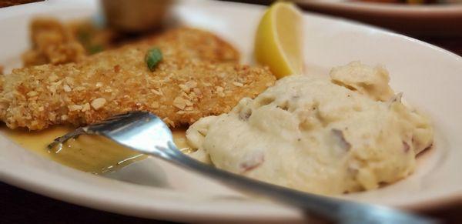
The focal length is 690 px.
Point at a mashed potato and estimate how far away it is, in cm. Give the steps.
Location: (318, 134)
Edges: (189, 141), (431, 127)
Size in pixels = sqrt((431 - 189)**2 + (141 - 127)**2) = 242 px
Real size ~ 11.0 cm
Distance = focal length * real size / size in pixels = 690 * 11.0 / 242 = 31.4 cm
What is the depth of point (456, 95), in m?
0.356
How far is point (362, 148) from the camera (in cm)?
29.6
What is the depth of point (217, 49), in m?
0.441
